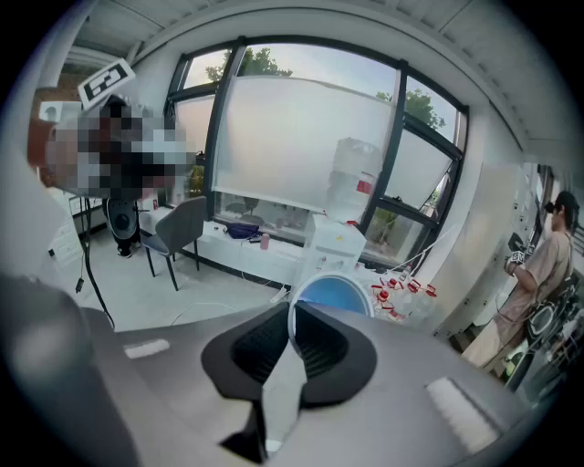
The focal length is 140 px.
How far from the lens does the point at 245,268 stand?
128.4 cm

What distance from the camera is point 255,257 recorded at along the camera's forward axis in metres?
1.222

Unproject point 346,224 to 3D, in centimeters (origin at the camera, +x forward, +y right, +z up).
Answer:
(78.3, 32.2, 4.8)

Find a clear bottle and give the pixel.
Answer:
(353, 191)

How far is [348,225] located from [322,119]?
984 mm

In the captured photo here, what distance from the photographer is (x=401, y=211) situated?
115.7cm

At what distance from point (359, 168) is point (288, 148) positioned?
0.803 metres

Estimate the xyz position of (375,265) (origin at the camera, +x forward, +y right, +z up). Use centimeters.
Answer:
(139.3, 93.9, -36.9)

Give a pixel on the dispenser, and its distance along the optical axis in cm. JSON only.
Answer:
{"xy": [338, 242], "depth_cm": 70.7}

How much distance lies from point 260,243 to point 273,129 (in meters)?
1.063

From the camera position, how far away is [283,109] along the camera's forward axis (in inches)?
39.73

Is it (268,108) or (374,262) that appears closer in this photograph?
(268,108)

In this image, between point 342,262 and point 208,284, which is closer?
point 342,262

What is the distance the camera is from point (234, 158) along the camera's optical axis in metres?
1.237

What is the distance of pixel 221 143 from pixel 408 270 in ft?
7.641

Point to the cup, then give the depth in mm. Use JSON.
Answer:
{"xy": [330, 296], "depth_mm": 123}

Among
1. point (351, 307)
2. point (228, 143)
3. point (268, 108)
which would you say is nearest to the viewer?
point (351, 307)

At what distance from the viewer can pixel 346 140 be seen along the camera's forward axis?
0.607m

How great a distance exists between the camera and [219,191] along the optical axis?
1.425 m

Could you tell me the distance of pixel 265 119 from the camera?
3.485 feet
